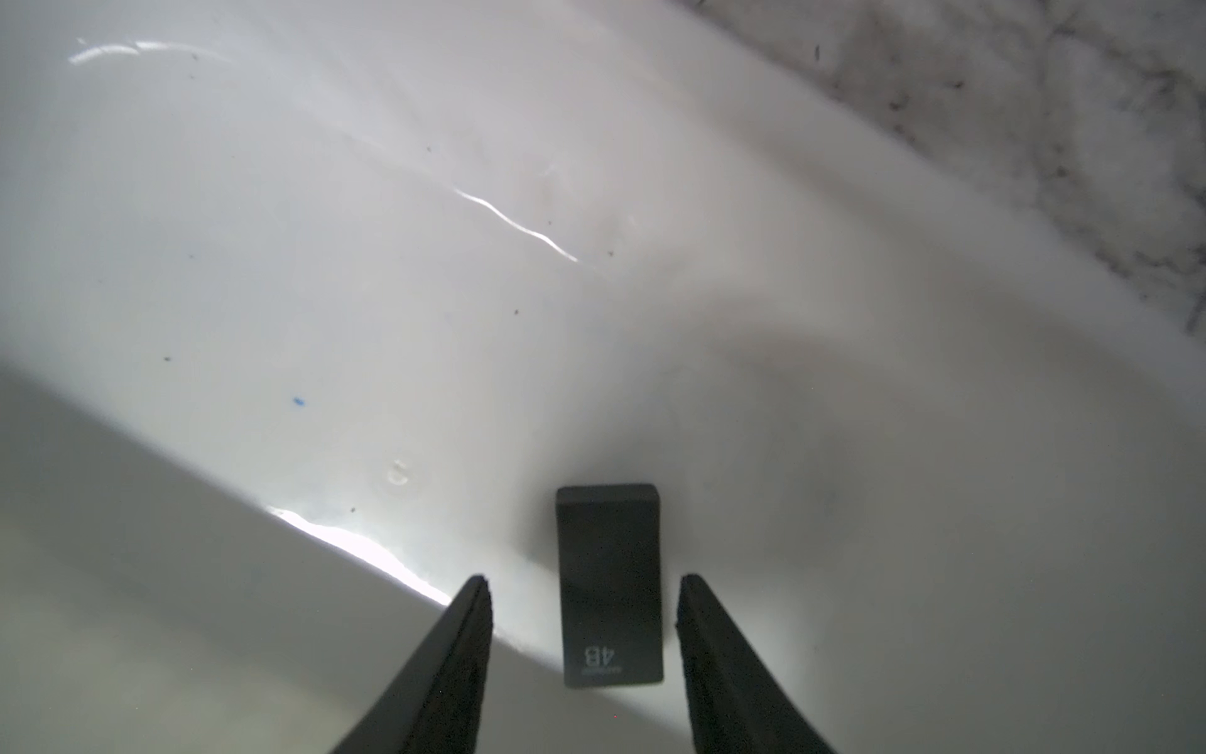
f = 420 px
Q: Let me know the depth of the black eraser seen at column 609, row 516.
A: approximately 3.9 in
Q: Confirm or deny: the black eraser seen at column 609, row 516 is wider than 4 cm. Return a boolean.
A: false
